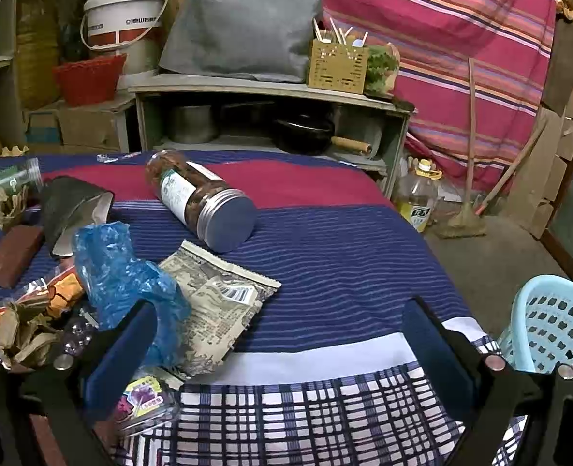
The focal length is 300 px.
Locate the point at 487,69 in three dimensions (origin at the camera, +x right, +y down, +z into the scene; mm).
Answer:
(937, -726, 987)

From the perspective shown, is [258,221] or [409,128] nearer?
[258,221]

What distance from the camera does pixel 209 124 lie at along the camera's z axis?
83.3 centimetres

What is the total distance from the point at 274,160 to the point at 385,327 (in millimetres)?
279

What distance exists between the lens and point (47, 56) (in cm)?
58.9

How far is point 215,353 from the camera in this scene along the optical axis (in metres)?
0.16

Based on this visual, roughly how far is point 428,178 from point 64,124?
118.3cm

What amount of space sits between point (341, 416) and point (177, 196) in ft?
0.75

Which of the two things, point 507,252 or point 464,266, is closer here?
point 464,266

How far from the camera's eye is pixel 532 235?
1292 millimetres

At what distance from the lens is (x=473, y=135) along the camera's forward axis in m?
1.14

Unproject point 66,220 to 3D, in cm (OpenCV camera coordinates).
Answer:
(-20.0, -0.8, 21.9)

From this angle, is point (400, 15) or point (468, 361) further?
point (400, 15)

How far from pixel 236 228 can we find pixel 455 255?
1140mm

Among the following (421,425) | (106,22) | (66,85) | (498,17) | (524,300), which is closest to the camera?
(421,425)

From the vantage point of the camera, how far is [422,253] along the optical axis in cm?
28.5

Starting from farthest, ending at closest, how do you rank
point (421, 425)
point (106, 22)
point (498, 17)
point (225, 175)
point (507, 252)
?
point (507, 252) → point (498, 17) → point (106, 22) → point (225, 175) → point (421, 425)

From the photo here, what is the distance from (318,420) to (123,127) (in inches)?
28.67

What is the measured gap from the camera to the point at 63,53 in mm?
659

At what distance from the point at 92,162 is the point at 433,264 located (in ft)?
1.54

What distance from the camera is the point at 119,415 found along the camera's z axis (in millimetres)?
130

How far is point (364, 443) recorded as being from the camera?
13.9 centimetres

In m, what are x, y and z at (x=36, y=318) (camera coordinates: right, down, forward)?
(-0.173, 0.064, 0.147)
